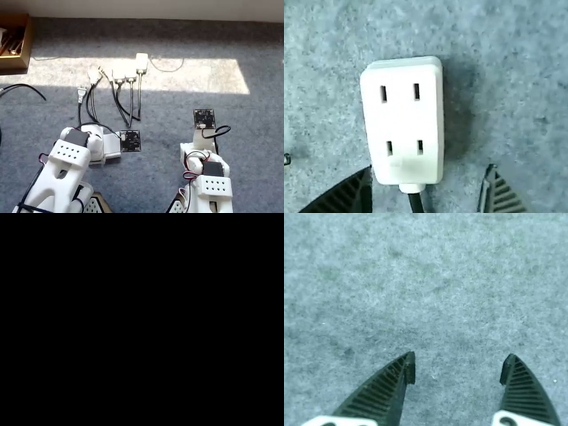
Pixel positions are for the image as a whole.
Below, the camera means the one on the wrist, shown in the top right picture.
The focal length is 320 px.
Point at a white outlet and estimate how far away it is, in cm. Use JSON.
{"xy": [402, 122], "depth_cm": 12.2}
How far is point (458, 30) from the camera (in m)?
0.123
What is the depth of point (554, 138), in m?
0.130
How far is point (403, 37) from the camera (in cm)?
12.9
